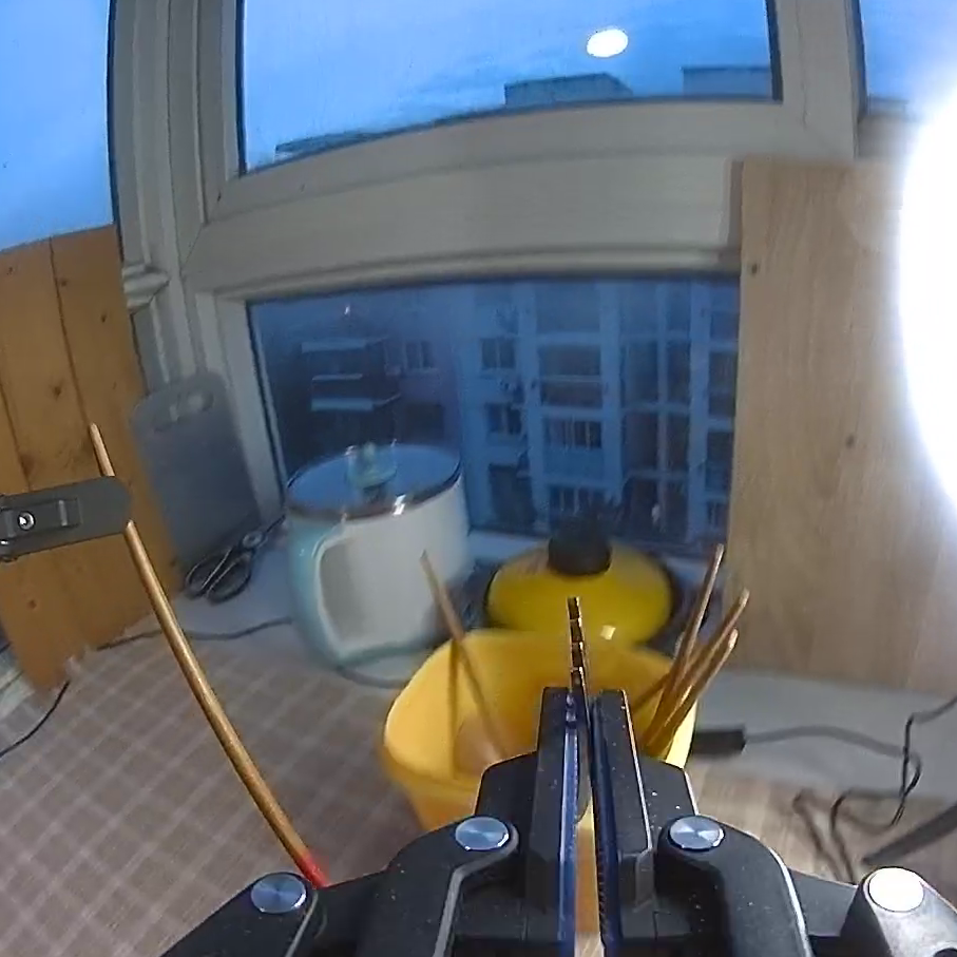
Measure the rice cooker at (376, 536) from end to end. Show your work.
Actual span ≈ 19.1 cm
Edge pixels: (361, 446), (397, 651)
Apparent span = sqrt((397 - 361)^2 + (651 - 446)^2) = 208 px
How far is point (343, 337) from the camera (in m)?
0.697
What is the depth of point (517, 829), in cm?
8.5
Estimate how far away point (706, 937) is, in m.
0.065
